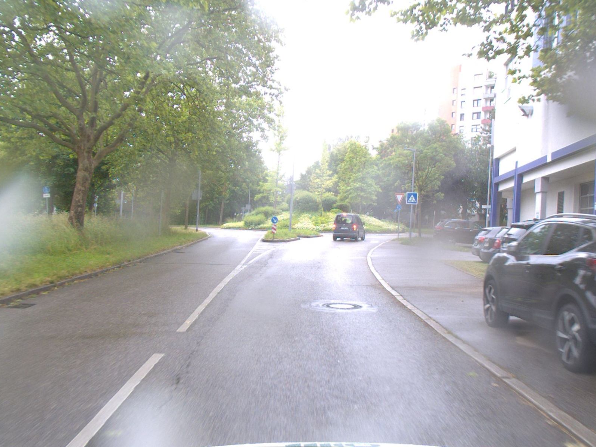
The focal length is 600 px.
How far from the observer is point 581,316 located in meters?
5.84

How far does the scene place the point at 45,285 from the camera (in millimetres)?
12520

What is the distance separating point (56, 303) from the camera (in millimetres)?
10823

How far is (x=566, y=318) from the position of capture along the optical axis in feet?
19.2

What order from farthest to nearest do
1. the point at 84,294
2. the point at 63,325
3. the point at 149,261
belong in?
the point at 149,261, the point at 84,294, the point at 63,325

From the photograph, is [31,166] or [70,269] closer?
[70,269]

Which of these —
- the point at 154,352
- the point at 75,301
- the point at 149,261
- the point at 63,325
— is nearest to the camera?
the point at 154,352

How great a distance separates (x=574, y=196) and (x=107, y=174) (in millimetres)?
28614

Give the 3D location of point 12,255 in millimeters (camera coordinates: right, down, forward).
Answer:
(-7731, 832, 16347)

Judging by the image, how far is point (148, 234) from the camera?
30058mm

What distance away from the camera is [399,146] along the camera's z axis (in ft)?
158

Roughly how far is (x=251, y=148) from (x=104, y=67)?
23115 millimetres

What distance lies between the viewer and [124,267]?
59.1 ft

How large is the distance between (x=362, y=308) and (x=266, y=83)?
11768 mm

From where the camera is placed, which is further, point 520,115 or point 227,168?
point 520,115

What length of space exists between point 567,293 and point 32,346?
19.5ft

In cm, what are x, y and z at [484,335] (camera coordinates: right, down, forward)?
(253, 144, 812)

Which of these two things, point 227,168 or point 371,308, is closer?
point 371,308

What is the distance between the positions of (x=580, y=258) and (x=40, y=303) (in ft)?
28.9

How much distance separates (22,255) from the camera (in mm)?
16769

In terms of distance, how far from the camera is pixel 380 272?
18171 mm

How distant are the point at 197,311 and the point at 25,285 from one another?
4.10 metres

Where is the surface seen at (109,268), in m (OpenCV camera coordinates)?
(-5.30, 1.19, 16.93)
